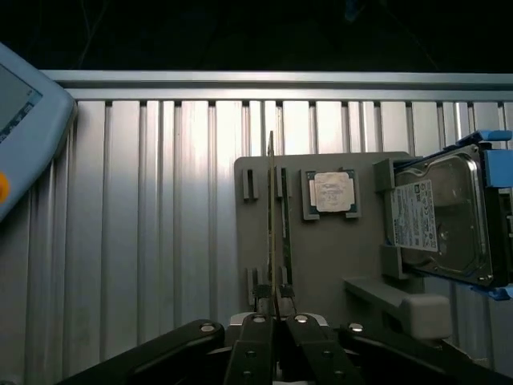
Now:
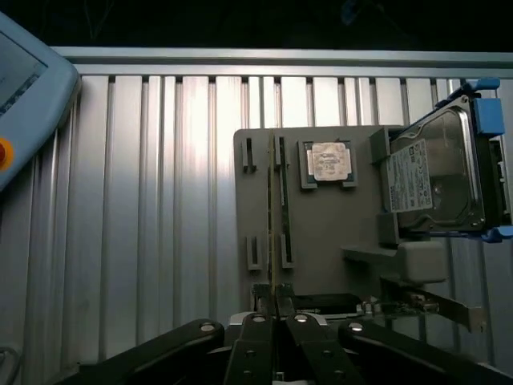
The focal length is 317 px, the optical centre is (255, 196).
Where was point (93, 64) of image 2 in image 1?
[89, 88]
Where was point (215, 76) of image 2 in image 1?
[215, 100]
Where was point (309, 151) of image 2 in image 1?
[311, 181]
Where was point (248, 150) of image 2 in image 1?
[249, 181]
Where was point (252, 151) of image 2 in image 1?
[253, 181]
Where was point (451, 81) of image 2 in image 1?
[458, 104]
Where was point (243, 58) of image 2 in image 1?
[244, 82]
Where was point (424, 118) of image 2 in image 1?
[431, 157]
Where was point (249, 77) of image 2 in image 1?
[250, 101]
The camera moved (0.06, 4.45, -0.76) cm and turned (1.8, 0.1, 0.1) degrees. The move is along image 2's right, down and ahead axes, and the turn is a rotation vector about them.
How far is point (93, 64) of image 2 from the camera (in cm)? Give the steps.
Same point in image 1: (89, 88)
Lens distortion: small
Corrected for the turn = (89, 88) rotated by (-1.8, -0.1, -0.1) degrees = (90, 99)
Shift in y = 99 - 64 = 35 px
Pixels from centre = 99 - 196 = -97 px
Depth = (focal length * move down - pixels from centre * move ahead) / shift = (317 * 4.45 - (-97) * (-0.76)) / 35 = (1410.65 - 73.72) / 35 = 1336.93 / 35 = 38.2 cm
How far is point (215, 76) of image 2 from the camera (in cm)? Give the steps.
Same point in image 1: (215, 100)
Lens distortion: small
Corrected for the turn = (215, 100) rotated by (-1.8, -0.1, -0.1) degrees = (215, 111)
Shift in y = 111 - 76 = 35 px
Pixels from centre = 111 - 196 = -85 px
Depth = (focal length * move down - pixels from centre * move ahead) / shift = (317 * 4.45 - (-85) * (-0.76)) / 35 = (1410.65 - 64.6) / 35 = 1346.05 / 35 = 38.5 cm
